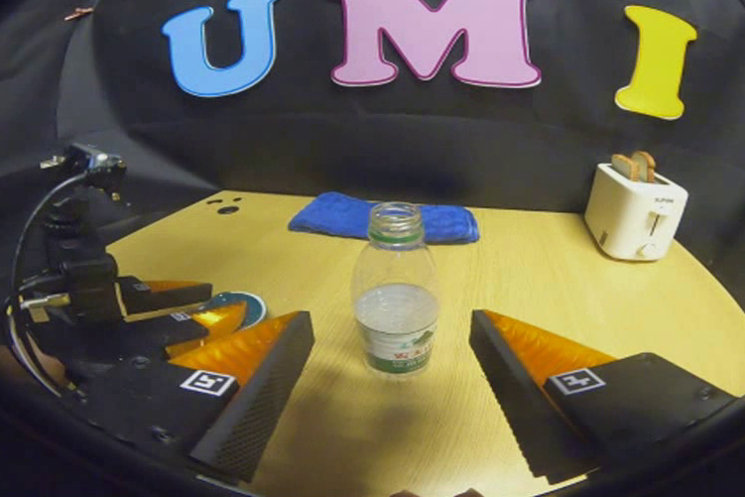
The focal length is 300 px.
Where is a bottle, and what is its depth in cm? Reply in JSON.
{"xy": [392, 283], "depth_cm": 19.6}
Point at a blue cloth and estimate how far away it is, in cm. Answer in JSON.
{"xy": [334, 216], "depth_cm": 58.0}
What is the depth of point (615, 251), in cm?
41.4
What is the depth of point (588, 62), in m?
0.374
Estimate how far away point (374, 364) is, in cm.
24.1
